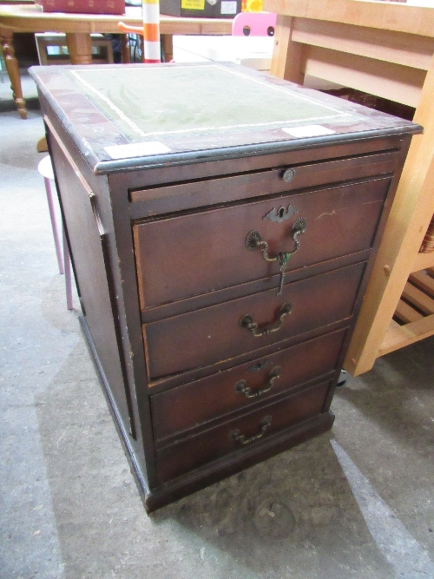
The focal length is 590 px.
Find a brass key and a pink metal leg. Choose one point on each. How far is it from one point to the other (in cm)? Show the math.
Brass key: at (283, 264), depth ~ 98.5 cm
Pink metal leg: at (54, 224), depth ~ 177.0 cm
Offset in the image plane ~ 61.8 cm
Depth offset = 177.0 - 98.5 = 78.5 cm
Total distance = sqrt(offset in the image plane**2 + depth offset**2) = sqrt(61.8**2 + 78.5**2) = 99.9 cm
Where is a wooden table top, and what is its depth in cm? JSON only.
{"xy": [196, 115], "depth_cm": 95.3}
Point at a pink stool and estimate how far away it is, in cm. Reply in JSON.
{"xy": [66, 260], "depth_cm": 160.0}
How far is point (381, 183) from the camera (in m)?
1.01
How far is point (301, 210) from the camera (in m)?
0.96
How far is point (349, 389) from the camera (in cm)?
155.5
